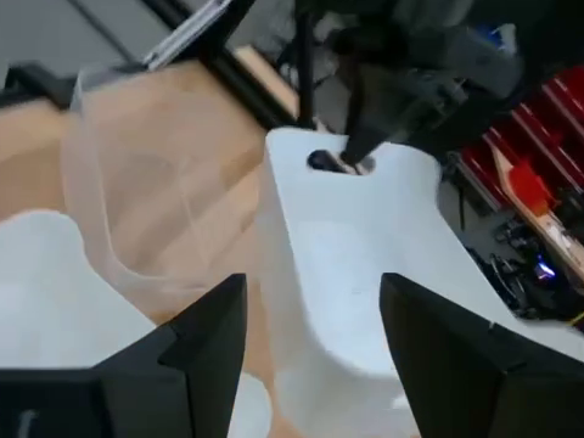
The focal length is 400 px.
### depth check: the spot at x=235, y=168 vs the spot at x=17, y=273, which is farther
The spot at x=235, y=168.

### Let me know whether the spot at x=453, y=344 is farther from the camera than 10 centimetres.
No.

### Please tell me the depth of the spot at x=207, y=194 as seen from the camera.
44 centimetres.

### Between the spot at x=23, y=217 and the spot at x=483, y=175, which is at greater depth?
The spot at x=483, y=175.

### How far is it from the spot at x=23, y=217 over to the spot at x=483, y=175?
433 centimetres.

